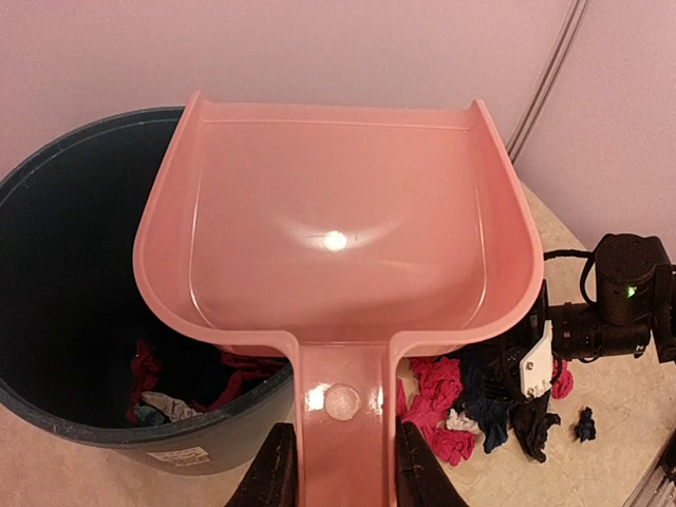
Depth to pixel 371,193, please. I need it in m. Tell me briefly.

Pixel 371,193 lies at roughly 0.153 m from the camera.

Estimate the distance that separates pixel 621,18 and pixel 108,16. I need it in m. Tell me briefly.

From pixel 621,18 to pixel 108,16 it is 0.918 m.

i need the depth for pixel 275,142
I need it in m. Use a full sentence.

From the look of it, pixel 275,142 is 0.159 m from the camera.

